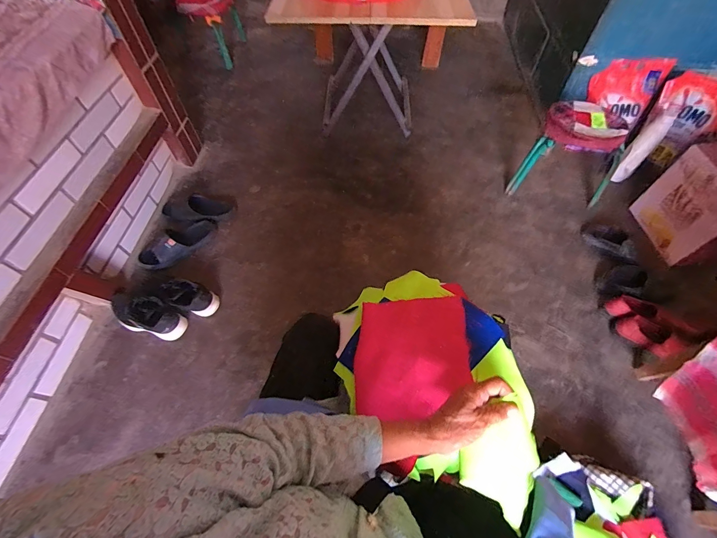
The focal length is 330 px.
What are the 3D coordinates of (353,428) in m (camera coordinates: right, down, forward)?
(-0.005, 0.189, 0.389)

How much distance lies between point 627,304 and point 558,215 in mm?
439

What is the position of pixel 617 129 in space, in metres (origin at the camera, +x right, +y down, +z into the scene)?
(0.889, -0.480, 1.127)

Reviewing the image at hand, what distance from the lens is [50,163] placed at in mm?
873

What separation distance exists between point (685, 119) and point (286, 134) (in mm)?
1614

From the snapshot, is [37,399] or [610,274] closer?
[37,399]

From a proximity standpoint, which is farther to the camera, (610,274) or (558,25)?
(558,25)

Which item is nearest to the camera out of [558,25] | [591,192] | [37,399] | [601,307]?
[37,399]

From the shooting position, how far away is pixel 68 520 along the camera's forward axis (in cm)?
16.3

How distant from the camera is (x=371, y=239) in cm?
126.5

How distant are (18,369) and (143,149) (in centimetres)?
74.7

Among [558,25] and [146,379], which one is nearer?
[146,379]

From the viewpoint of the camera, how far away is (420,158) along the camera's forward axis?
149.2 cm

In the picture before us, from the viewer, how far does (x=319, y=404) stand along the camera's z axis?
55.7 centimetres

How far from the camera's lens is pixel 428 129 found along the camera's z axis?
1.599m

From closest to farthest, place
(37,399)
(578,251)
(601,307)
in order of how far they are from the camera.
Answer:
1. (37,399)
2. (601,307)
3. (578,251)

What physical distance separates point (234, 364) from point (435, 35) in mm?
1874

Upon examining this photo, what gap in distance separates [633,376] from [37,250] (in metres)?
1.706

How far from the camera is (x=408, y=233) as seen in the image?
127.6cm

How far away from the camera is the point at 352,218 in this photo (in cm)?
130.8

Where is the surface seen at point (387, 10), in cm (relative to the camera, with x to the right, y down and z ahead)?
(9.7, -86.9, 110.2)

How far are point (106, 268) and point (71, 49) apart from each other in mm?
620

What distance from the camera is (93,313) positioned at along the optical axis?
1034 millimetres
